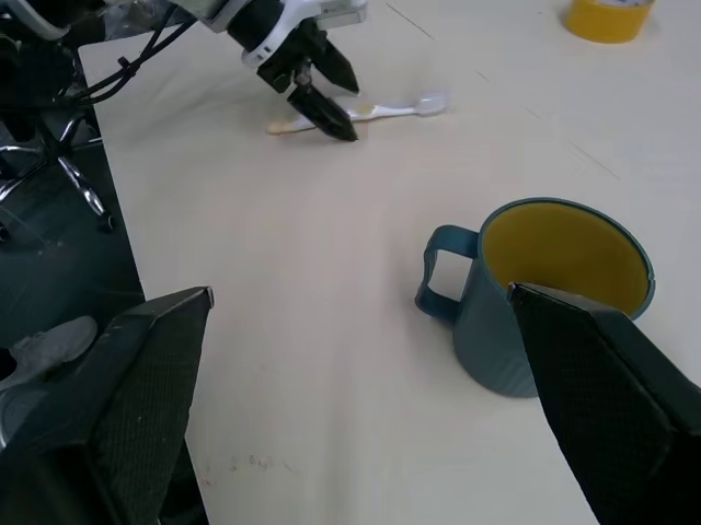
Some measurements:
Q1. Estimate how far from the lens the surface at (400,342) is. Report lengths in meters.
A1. 0.279

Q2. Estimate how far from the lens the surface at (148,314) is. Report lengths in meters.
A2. 0.074

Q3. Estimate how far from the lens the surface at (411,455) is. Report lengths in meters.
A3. 0.239

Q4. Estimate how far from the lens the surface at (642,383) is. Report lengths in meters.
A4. 0.061

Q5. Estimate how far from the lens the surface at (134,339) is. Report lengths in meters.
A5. 0.068

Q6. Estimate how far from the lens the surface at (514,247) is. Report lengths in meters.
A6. 0.241

